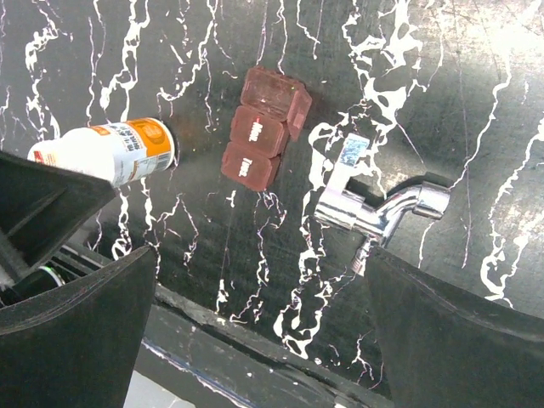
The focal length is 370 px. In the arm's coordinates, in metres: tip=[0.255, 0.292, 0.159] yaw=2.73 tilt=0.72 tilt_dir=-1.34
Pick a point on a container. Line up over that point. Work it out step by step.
Container: at (259, 133)
Spot straight below the gripper: (344, 183)
Offset right in the image: about -0.062 m
Offset up in the image: about 0.032 m
Image right, in the arm's axes = (cos(yaw), sin(yaw)) = (cos(2.73), sin(2.73)) = (-0.916, 0.400)
Image up, in the arm's axes = (-sin(yaw), cos(yaw)) = (-0.400, -0.916)
Move = offset right * image right + offset up * image up = -0.062 * (-0.916, 0.400) + 0.032 * (-0.400, -0.916) = (0.044, -0.054) m
New position = tip + move = (0.255, 0.292) + (0.044, -0.054) = (0.299, 0.238) m
Length of the move = sqrt(0.044^2 + (-0.054)^2) = 0.070 m
Already lined up (within 0.02 m)? 0.070 >= 0.02, so no
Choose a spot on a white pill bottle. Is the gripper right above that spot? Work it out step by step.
White pill bottle: at (116, 152)
Spot straight below the gripper: (344, 183)
Offset right in the image: about -0.158 m
Offset up in the image: about 0.018 m
Image right, in the arm's axes = (cos(yaw), sin(yaw)) = (cos(2.73), sin(2.73)) = (-0.916, 0.400)
Image up, in the arm's axes = (-sin(yaw), cos(yaw)) = (-0.400, -0.916)
Move = offset right * image right + offset up * image up = -0.158 * (-0.916, 0.400) + 0.018 * (-0.400, -0.916) = (0.138, -0.080) m
New position = tip + move = (0.255, 0.292) + (0.138, -0.080) = (0.393, 0.212) m
Length of the move = sqrt(0.138^2 + (-0.080)^2) = 0.160 m
Lined up (within 0.02 m)? 0.160 >= 0.02, so no
